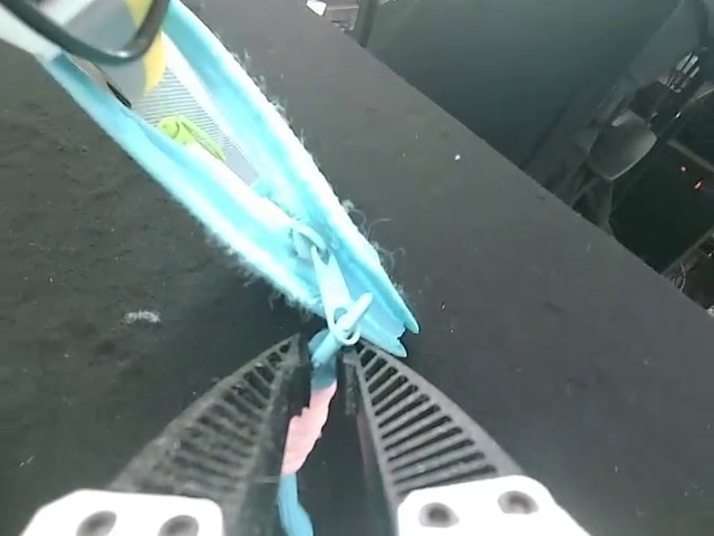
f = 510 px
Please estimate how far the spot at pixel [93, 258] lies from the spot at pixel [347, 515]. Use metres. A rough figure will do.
0.19 m

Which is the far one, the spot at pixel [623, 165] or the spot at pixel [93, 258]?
The spot at pixel [623, 165]

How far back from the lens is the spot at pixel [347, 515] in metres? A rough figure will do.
0.24 m

